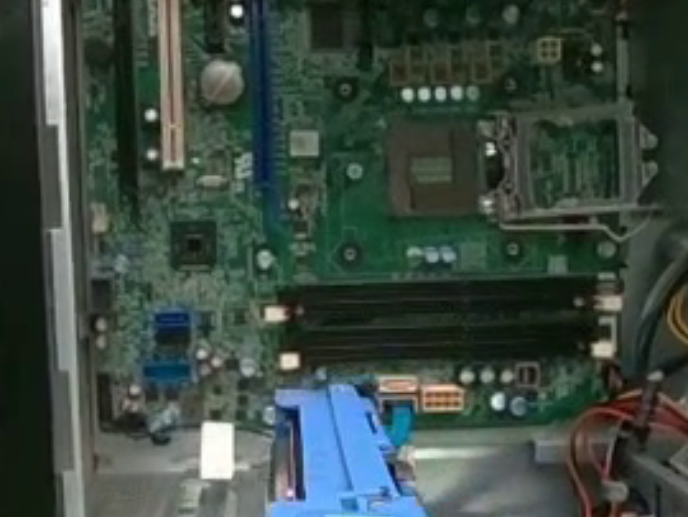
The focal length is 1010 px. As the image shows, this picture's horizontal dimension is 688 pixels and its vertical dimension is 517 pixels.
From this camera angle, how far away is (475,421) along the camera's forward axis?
0.469m

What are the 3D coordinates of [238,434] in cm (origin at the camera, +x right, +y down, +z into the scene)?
(-4.9, 8.1, 46.0)

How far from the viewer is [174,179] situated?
452 millimetres

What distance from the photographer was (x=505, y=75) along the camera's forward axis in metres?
0.462

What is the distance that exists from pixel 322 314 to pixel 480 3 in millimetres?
157

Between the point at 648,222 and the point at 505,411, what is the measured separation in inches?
4.34

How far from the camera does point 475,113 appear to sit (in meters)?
0.461

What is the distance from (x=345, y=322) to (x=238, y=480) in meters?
0.085

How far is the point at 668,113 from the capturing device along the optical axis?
0.428 metres

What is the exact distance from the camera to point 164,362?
453mm

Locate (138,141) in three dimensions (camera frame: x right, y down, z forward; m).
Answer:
(-0.092, -0.052, 0.448)

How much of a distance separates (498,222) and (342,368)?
96 mm

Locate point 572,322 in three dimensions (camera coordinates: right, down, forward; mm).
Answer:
(102, 29, 463)

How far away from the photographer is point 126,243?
0.452 meters

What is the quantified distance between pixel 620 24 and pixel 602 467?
0.659 feet

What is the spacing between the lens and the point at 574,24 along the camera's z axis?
463 mm

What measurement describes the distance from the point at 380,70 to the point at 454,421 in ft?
0.538

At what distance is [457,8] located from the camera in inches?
18.08
